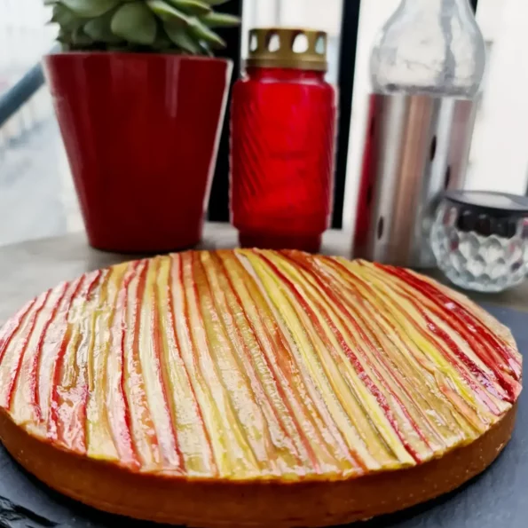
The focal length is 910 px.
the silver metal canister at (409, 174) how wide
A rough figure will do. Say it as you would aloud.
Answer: fifty-six millimetres
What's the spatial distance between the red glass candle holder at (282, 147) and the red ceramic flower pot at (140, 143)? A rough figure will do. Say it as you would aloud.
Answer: eighty-one millimetres
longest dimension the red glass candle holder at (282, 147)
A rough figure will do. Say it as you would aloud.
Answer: one hundred twenty-six millimetres
